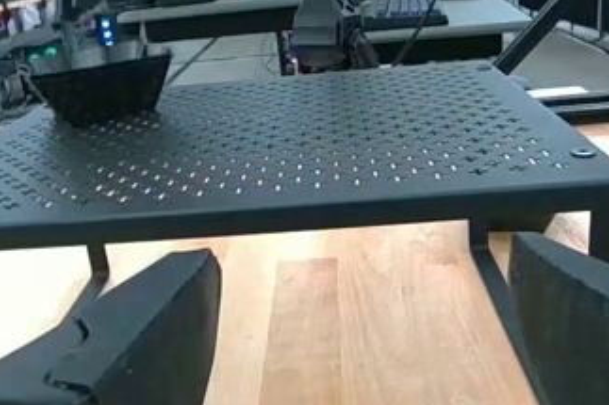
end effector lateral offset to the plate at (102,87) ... Left 5.2 in
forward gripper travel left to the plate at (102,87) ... 10.4 in
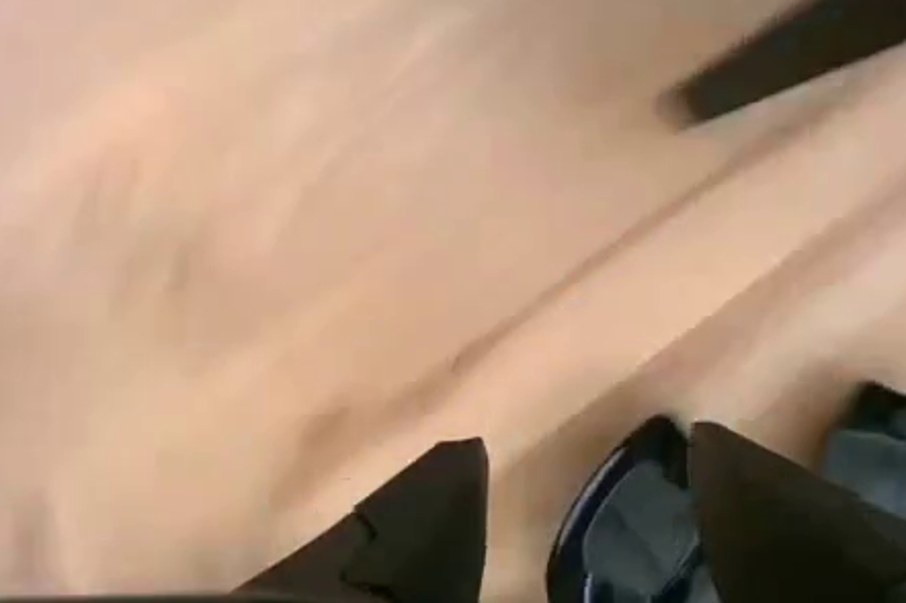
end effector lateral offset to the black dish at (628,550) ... Right 1.2 in
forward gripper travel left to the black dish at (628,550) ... 4.4 in
